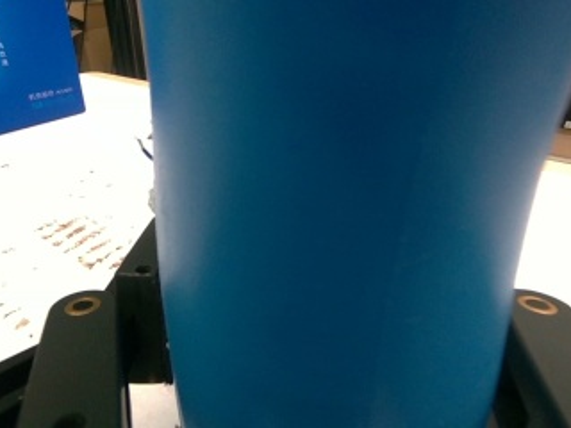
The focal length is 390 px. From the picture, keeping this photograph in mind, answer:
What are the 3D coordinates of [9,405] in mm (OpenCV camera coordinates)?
(-47, 33, 62)

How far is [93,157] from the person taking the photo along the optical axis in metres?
0.314

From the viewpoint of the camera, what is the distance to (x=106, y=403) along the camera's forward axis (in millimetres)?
51

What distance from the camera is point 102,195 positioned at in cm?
25.8

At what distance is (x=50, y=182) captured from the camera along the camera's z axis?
0.271 metres

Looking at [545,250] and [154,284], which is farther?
[545,250]

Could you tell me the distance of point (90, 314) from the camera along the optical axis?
70 mm

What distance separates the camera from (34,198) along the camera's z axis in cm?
25.0

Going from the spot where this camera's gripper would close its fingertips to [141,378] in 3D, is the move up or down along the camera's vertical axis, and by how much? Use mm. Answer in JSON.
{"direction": "down", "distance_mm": 29}

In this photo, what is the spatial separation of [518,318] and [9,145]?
0.401 metres

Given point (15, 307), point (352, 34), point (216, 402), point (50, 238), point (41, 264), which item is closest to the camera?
point (352, 34)

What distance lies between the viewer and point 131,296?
77 millimetres

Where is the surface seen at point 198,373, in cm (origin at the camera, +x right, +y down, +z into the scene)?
(-1.4, 2.6, 6.2)

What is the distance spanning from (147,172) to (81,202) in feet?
0.191

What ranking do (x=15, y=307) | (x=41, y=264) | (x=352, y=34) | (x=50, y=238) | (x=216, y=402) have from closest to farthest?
(x=352, y=34) → (x=216, y=402) → (x=15, y=307) → (x=41, y=264) → (x=50, y=238)

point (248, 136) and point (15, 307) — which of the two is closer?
point (248, 136)

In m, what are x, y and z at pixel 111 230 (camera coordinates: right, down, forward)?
(-0.103, 0.010, 0.222)

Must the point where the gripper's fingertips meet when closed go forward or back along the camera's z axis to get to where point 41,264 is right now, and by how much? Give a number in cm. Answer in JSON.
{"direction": "forward", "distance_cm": 7.9}

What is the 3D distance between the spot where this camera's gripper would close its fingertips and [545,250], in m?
0.183

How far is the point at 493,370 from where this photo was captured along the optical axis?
0.065 meters

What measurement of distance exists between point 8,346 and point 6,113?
0.300 meters

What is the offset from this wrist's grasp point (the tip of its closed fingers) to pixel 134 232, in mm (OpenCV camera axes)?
(-87, 5, 108)

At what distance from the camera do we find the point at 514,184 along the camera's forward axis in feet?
0.161

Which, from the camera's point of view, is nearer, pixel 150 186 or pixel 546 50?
pixel 546 50

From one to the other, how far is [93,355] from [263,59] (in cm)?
5.2

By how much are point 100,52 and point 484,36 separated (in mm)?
1587
